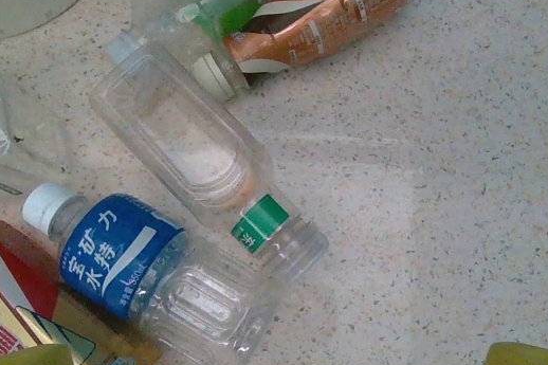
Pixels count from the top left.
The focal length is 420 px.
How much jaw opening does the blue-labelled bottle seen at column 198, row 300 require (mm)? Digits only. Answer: 59
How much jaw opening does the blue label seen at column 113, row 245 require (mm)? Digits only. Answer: 45
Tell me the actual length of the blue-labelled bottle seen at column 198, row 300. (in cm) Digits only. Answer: 15.6
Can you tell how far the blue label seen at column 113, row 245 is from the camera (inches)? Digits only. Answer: 8.6
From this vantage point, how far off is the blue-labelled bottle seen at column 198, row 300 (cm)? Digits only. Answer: 21.6
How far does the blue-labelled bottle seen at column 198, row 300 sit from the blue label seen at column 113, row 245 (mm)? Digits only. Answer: 54
